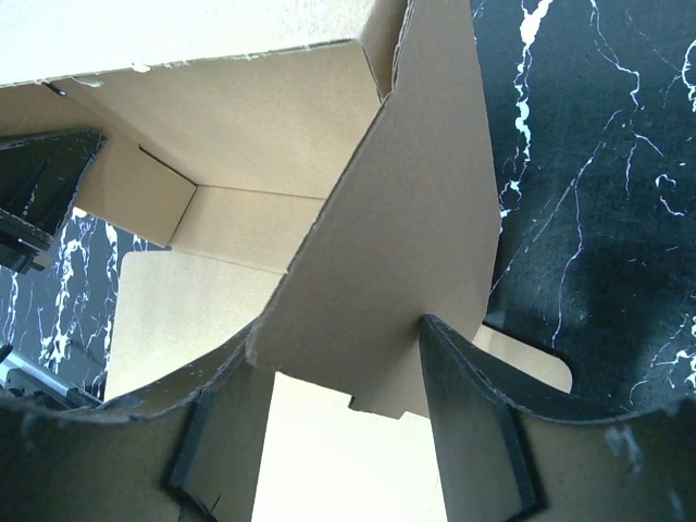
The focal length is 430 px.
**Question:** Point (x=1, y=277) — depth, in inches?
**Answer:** About 23.0 in.

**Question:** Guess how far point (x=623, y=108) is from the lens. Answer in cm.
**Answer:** About 22.3 cm.

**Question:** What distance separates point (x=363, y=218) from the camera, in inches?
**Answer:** About 4.1 in.

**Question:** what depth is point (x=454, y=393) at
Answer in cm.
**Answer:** About 10.1 cm.

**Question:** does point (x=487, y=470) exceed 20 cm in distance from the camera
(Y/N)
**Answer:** N.

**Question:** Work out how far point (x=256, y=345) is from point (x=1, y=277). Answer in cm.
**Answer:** About 68.4 cm.

